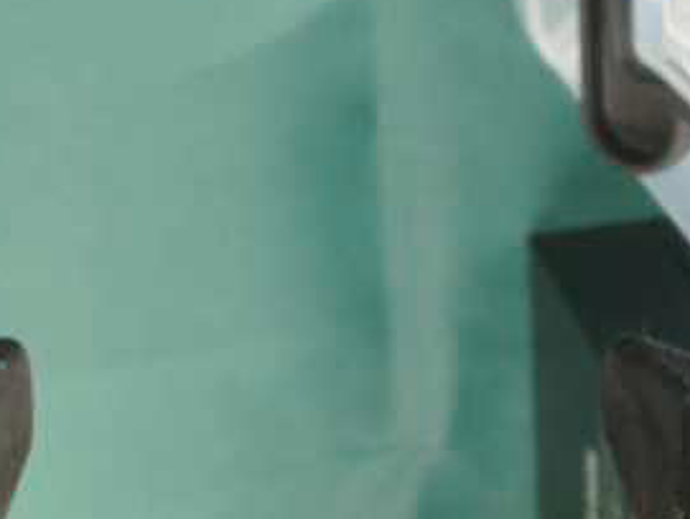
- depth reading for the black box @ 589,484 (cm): 37.6
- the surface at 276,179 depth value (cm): 38.7
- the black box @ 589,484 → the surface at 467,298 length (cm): 6.0
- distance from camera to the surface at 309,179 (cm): 38.8
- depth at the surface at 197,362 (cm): 40.4
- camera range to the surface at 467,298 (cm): 41.0
